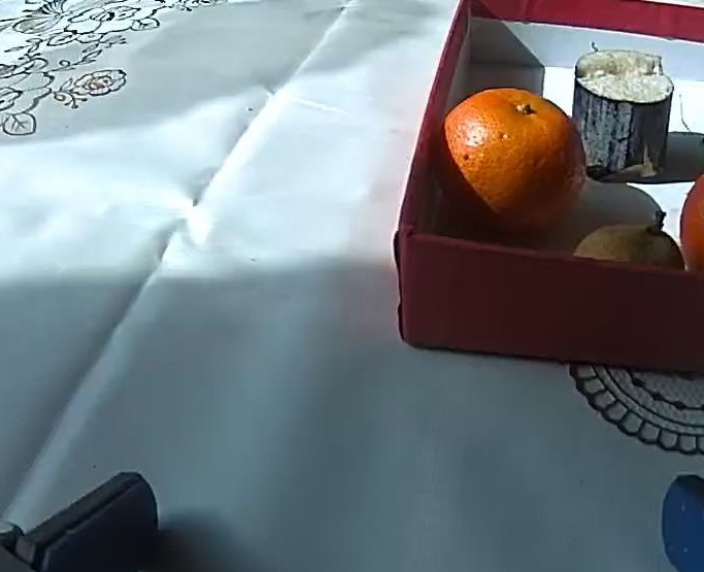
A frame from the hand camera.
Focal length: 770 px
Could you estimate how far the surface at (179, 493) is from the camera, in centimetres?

The depth is 15.9 cm.

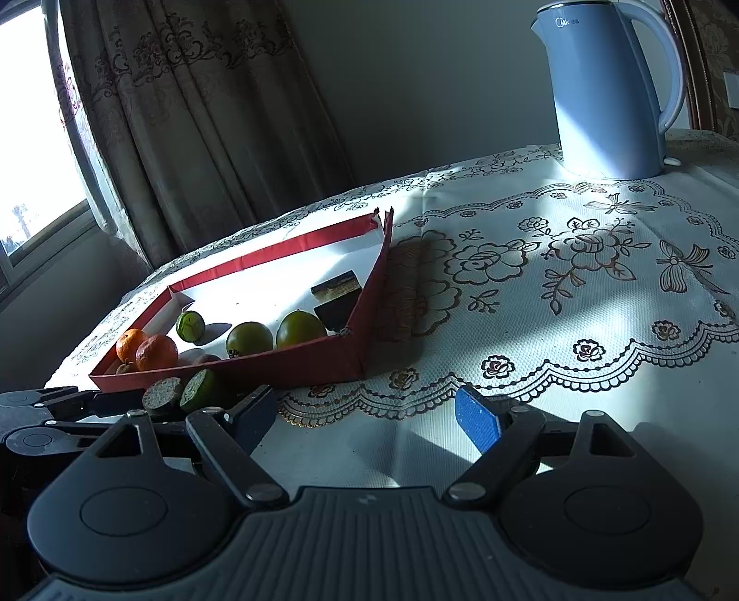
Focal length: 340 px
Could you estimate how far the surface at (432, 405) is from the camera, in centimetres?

The depth is 16.7 cm.

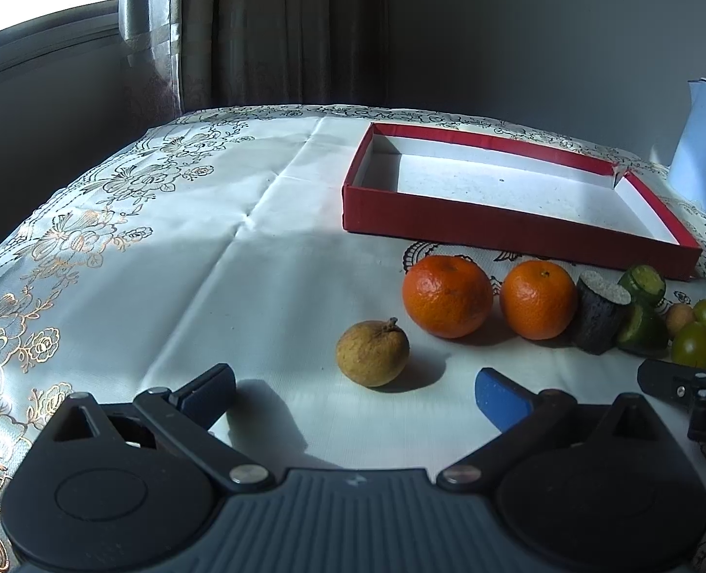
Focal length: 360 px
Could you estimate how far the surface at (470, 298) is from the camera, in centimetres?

The depth is 16.3 cm.

